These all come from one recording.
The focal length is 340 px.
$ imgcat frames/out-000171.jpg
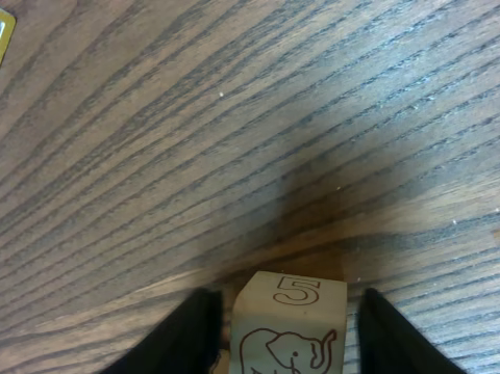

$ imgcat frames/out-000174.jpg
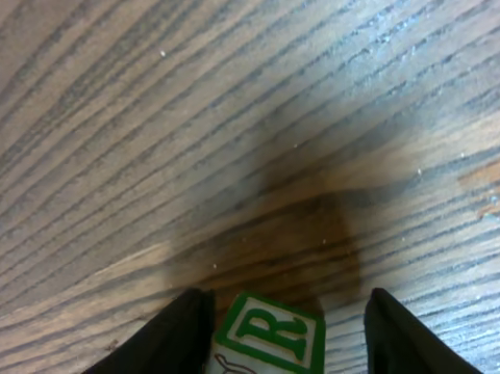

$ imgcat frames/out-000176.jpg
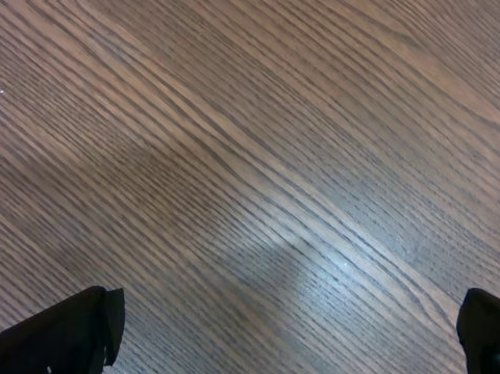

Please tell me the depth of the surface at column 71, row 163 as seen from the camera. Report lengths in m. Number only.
0.182
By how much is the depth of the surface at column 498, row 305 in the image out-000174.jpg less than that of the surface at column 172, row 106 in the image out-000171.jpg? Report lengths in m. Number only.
0.029
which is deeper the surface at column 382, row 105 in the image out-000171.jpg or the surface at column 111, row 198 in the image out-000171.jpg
surface at column 111, row 198 in the image out-000171.jpg
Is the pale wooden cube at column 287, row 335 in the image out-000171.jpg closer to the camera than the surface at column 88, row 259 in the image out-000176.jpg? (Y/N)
Y.
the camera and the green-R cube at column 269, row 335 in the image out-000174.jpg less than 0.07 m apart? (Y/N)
N.
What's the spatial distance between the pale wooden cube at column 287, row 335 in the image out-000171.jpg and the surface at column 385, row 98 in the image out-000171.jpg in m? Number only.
0.075
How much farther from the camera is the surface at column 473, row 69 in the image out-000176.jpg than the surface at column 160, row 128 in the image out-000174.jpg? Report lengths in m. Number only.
0.102
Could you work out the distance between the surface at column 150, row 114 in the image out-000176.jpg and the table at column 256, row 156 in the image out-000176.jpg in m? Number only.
0.062
